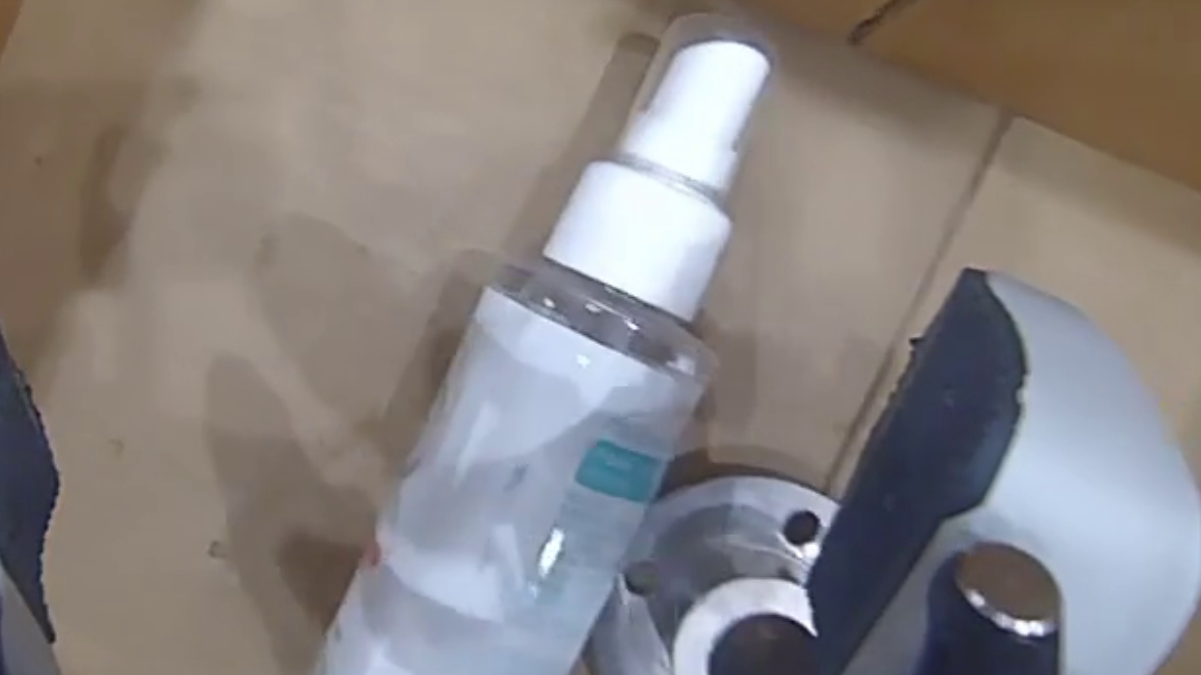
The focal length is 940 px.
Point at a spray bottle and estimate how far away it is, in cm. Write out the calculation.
Location: (480, 584)
Endpoints: (449, 376), (662, 475)
Apparent size = √((662 − 449)² + (475 − 376)²) = 235 px
Physical size ≈ 3.6 cm
Distance from the camera = focal length × physical size ÷ apparent size = 940 × 3.6 ÷ 235 = 14.4 cm
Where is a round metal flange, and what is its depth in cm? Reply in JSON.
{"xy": [698, 656], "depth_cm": 15.5}
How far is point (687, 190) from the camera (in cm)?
14.6
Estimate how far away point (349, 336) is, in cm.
17.6
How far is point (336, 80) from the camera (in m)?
0.174
